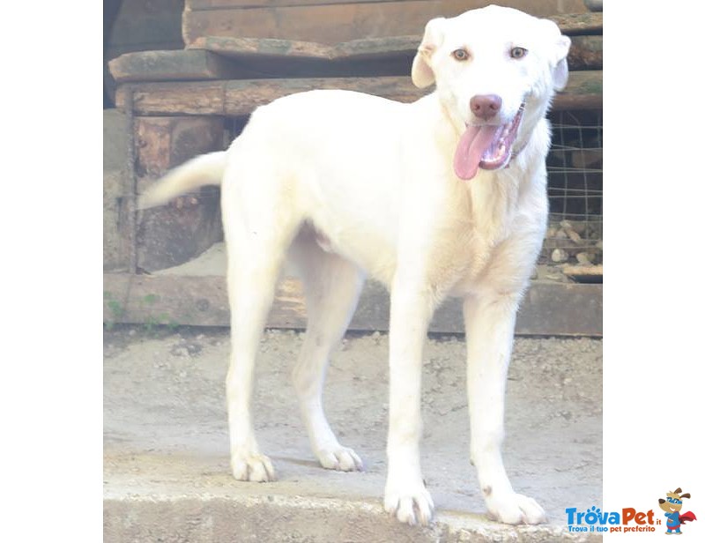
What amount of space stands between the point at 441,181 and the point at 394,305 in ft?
1.39

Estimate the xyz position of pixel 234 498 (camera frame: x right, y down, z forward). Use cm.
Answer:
(-38, 74, 353)

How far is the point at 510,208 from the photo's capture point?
333 centimetres

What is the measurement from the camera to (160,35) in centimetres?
795

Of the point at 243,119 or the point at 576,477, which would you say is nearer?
the point at 576,477

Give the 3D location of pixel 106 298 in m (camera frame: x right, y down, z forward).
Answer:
(-1.35, 0.15, 5.96)

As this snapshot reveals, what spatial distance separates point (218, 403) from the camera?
548cm

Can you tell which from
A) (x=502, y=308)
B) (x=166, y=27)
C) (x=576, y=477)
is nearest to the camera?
(x=502, y=308)

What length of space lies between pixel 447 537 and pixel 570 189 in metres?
2.94

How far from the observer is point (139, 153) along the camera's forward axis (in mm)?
6051

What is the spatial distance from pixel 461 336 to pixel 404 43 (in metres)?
1.54

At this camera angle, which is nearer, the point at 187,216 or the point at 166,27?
the point at 187,216

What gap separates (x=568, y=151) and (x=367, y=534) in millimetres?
3195

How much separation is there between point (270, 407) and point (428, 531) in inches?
83.8

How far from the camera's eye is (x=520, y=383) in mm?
5418

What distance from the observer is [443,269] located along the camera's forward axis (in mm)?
3363

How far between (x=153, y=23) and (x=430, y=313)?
5.22m

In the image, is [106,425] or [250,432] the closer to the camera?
[250,432]

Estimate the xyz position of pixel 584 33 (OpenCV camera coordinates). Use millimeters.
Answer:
(1154, -1185, 5410)

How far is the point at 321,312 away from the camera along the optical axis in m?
4.25

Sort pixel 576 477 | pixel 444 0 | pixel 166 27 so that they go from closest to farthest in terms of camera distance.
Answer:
1. pixel 576 477
2. pixel 444 0
3. pixel 166 27

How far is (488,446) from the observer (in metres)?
3.44

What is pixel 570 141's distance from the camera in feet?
19.8
